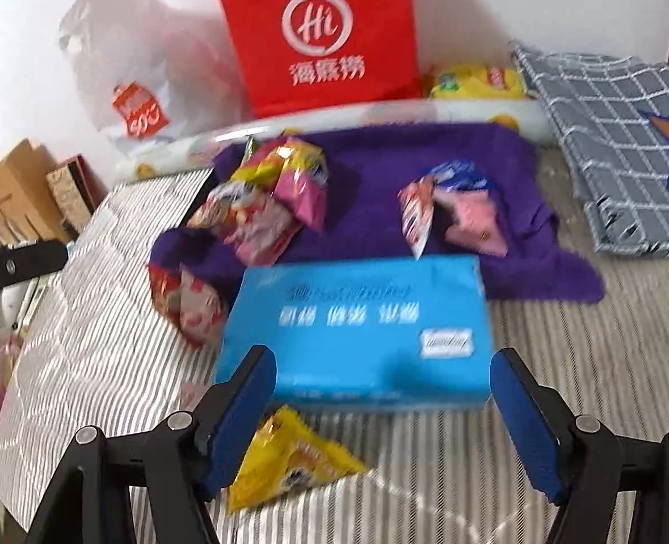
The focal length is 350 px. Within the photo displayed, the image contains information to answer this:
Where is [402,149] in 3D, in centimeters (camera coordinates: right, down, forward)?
(7.3, -13.5, 36.5)

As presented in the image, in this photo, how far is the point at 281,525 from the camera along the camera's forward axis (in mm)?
174

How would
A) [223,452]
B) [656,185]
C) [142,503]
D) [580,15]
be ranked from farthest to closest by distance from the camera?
[580,15]
[656,185]
[142,503]
[223,452]

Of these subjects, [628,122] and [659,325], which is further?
[628,122]

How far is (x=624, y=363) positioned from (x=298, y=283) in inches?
9.30

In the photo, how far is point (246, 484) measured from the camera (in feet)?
0.527

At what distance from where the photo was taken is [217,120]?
443 mm

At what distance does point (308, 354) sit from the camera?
0.598 feet

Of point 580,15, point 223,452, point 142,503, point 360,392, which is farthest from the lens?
point 580,15

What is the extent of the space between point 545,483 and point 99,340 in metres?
0.388

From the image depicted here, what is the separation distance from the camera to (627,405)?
16.1 centimetres

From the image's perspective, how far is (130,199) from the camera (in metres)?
0.469

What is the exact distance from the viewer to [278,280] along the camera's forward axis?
0.218 m

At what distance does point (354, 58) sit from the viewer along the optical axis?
0.359m

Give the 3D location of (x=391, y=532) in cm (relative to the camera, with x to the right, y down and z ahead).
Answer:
(2.7, 15.2, 16.0)

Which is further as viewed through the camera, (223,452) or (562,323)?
(562,323)

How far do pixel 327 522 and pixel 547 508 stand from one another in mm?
131

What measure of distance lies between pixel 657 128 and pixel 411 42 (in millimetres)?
322

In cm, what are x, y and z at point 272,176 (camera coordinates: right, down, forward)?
(-5.7, -8.4, 30.3)

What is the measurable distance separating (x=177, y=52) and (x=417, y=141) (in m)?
0.340

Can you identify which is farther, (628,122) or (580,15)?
(580,15)

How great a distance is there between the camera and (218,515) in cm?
18.3

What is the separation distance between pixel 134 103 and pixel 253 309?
408mm
